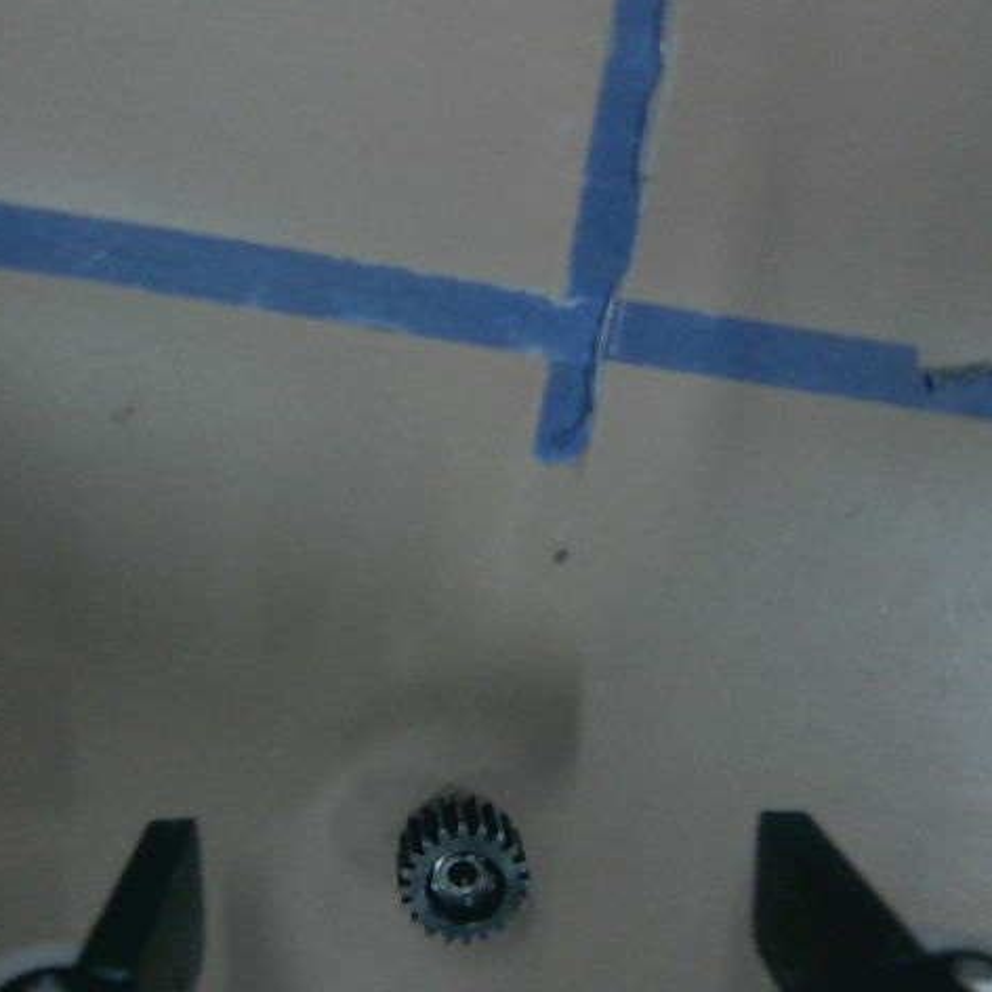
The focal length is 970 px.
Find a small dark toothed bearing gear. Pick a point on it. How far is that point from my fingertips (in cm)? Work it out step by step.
Where the fingertips would meet: at (472, 841), depth: about 16.0 cm
Small dark toothed bearing gear: at (463, 875), depth: about 16.6 cm
Ahead = object depth - fingertip depth = 16.6 - 16.0 = 0.6 cm
Right of the fingertips: about -0.1 cm
Down from the fingertips: about 0.8 cm
Total distance = sqrt(ahead^2 + right^2 + down^2) = sqrt(0.6^2 + (-0.1)^2 + 0.8^2) = 1.0 cm
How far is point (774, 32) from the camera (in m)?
0.151
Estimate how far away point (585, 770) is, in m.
0.169
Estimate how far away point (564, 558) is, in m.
0.163
